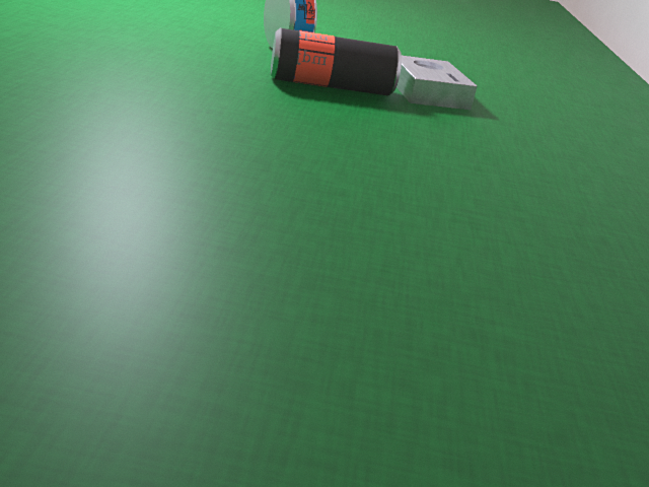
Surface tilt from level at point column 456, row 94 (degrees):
90
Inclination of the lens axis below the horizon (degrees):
28
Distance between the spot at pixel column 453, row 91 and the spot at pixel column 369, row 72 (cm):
10
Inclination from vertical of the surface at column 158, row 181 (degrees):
90
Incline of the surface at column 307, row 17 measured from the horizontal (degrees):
77
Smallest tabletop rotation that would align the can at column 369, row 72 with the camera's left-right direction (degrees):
5
